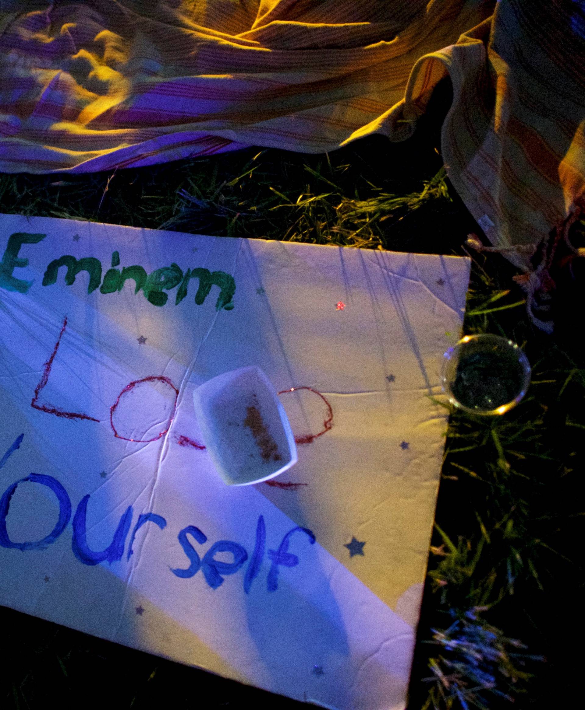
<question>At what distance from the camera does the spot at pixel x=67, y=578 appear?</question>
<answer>The spot at pixel x=67, y=578 is at a depth of 0.677 metres.</answer>
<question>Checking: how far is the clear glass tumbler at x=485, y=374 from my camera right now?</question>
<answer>The clear glass tumbler at x=485, y=374 lies at roughly 0.669 metres from the camera.</answer>
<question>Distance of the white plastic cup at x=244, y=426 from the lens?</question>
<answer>As far as I can tell, the white plastic cup at x=244, y=426 is 0.662 metres from the camera.</answer>
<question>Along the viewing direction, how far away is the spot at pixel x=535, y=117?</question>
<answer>In camera coordinates, the spot at pixel x=535, y=117 has a depth of 0.672 metres.</answer>
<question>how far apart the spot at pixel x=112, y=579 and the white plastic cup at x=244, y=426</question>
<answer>As the crow flies, the spot at pixel x=112, y=579 to the white plastic cup at x=244, y=426 is 0.217 metres.</answer>
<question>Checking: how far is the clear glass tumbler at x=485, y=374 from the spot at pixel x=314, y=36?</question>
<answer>A straight line from the clear glass tumbler at x=485, y=374 to the spot at pixel x=314, y=36 would be 0.436 metres long.</answer>
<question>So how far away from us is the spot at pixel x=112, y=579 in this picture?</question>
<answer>Looking through the camera, the spot at pixel x=112, y=579 is about 0.667 metres away.</answer>
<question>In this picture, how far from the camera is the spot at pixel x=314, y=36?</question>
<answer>The distance between the lens and the spot at pixel x=314, y=36 is 0.728 metres.</answer>
